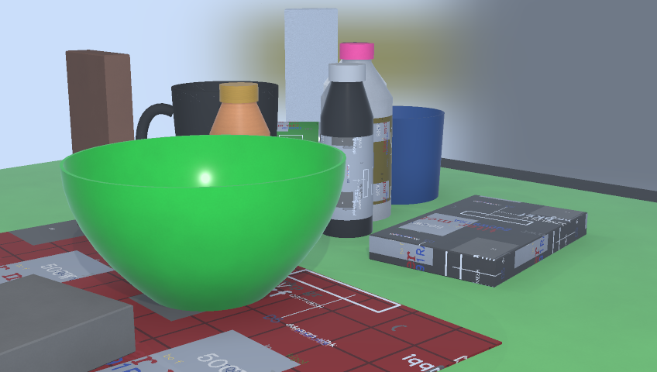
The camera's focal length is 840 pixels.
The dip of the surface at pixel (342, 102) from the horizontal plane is 72°.
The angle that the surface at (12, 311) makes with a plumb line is 90°.
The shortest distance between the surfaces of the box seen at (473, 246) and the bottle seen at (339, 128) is 3.9 centimetres.
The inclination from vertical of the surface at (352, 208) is 0°.
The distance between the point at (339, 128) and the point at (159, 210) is 23.9 centimetres.
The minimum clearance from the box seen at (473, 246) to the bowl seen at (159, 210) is 5.9 centimetres.
